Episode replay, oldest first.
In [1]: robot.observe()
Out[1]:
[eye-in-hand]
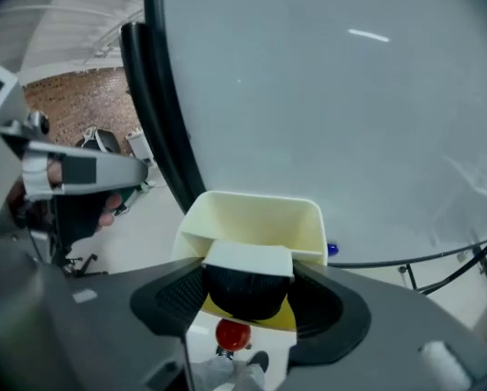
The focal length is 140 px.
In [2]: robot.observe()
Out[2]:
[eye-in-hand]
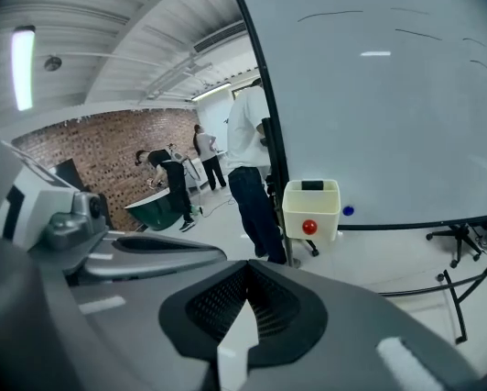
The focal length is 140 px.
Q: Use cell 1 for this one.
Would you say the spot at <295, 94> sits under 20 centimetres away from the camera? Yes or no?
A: Yes.
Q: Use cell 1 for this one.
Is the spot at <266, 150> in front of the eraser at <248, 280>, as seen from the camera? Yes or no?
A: No.
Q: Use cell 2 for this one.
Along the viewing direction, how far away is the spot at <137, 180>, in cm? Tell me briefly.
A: Maybe 269.5 centimetres.
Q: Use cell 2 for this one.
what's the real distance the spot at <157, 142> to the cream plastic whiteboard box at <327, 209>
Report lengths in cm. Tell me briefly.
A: Around 403.5 centimetres.
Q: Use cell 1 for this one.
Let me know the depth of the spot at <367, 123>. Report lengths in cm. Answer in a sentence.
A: It's about 7.1 centimetres away.
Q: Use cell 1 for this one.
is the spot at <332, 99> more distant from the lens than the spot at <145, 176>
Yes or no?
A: No.
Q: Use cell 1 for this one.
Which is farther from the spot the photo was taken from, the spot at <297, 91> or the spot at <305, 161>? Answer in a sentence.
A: My answer is the spot at <305, 161>.
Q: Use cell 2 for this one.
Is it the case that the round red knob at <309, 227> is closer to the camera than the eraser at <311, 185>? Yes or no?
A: Yes.
